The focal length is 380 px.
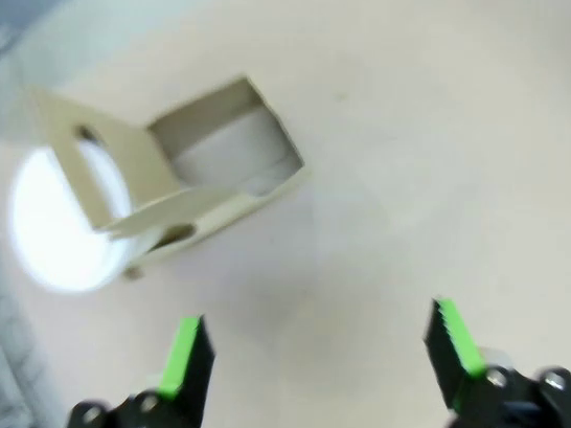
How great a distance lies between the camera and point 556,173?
32.3 cm

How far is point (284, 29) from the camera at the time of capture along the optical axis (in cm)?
36.3

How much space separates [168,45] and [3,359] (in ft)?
5.29

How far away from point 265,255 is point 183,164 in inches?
4.84

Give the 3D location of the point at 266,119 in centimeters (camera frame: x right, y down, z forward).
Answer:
(-1.9, -9.2, 36.3)

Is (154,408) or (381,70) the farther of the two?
(381,70)

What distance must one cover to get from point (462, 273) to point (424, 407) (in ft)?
0.47

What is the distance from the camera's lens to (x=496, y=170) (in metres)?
0.33

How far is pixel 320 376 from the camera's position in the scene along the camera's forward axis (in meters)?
0.35

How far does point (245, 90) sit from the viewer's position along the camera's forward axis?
30.3cm

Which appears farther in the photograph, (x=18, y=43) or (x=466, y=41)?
(x=18, y=43)

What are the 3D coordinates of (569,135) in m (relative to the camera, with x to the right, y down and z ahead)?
(0.305, -0.087, 0.321)

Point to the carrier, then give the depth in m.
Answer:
(208,176), 0.369 m

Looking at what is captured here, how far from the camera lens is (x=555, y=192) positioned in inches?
12.73

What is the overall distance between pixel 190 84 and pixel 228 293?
218mm

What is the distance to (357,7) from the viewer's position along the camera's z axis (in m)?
0.35

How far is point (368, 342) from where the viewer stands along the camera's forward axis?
346 mm

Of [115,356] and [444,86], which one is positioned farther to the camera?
[115,356]
